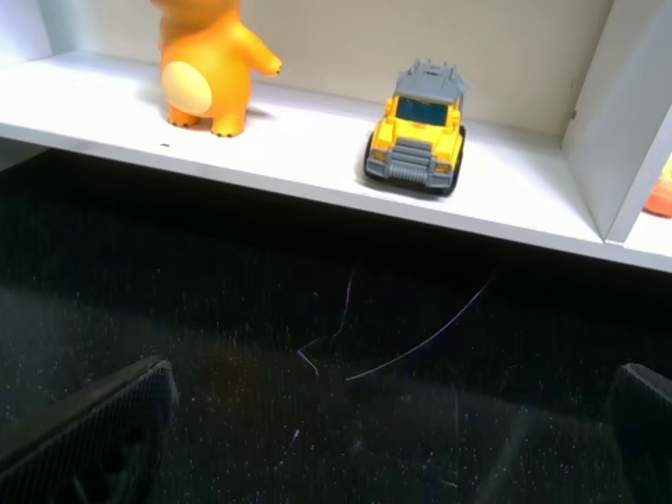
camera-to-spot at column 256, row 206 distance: 46.2 centimeters
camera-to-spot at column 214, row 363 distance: 29.5 centimeters
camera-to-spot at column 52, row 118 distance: 35.2 centimeters
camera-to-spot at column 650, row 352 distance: 33.2 centimeters
